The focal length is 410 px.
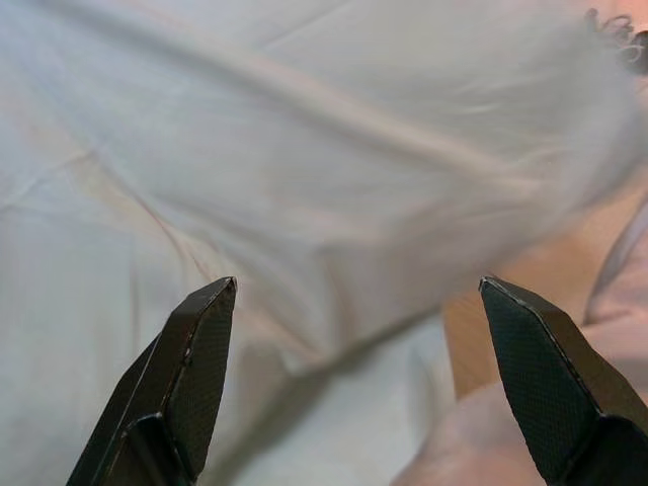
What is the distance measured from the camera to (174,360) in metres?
0.077

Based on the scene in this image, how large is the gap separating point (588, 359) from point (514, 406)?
25 millimetres

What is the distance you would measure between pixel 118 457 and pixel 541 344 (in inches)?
3.11

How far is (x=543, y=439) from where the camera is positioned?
82 millimetres

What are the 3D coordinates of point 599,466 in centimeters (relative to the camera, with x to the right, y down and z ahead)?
(4.6, 3.8, 6.9)

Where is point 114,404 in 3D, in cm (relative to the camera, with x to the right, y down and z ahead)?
(-3.6, 2.9, 7.0)

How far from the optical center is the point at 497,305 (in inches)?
4.08

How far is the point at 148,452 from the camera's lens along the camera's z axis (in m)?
0.068

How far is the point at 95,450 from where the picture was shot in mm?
63

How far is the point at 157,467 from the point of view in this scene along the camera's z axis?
70 mm

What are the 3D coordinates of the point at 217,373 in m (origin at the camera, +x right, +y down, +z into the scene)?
(-0.024, 0.030, 0.091)

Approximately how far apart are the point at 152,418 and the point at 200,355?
18mm

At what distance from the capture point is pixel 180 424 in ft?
0.240

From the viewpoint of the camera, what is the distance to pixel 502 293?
0.101 m

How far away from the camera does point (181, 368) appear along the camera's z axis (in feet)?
0.249
